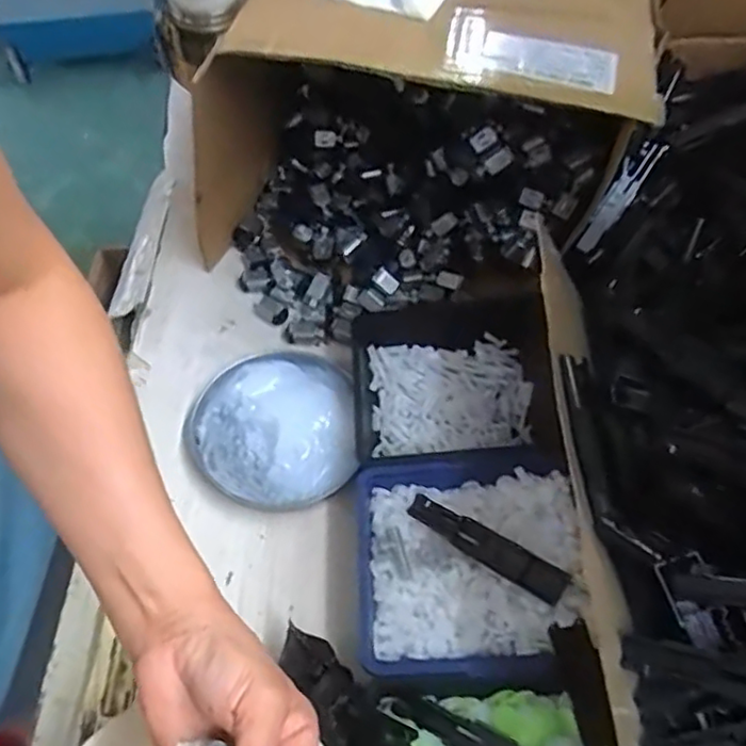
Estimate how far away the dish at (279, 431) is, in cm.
55.5
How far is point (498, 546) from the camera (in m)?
0.454
